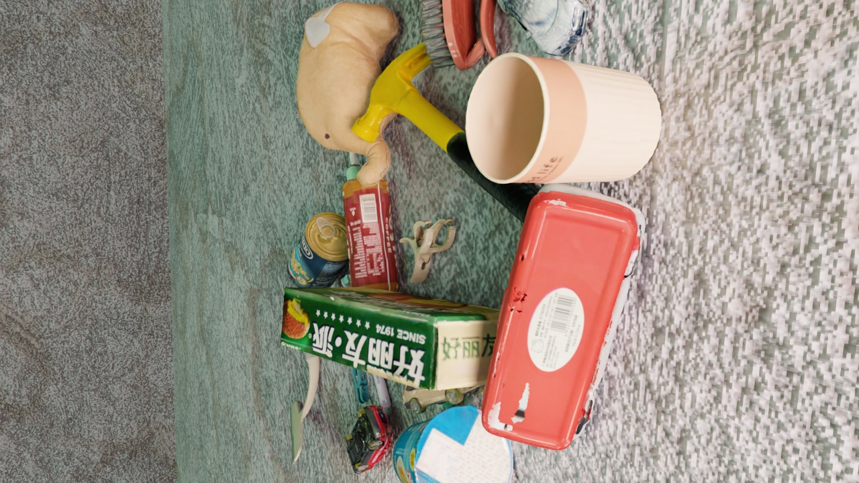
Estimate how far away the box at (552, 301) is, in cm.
46.3
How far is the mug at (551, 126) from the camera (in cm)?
43.2
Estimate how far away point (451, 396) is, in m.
0.581
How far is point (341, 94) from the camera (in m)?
0.688
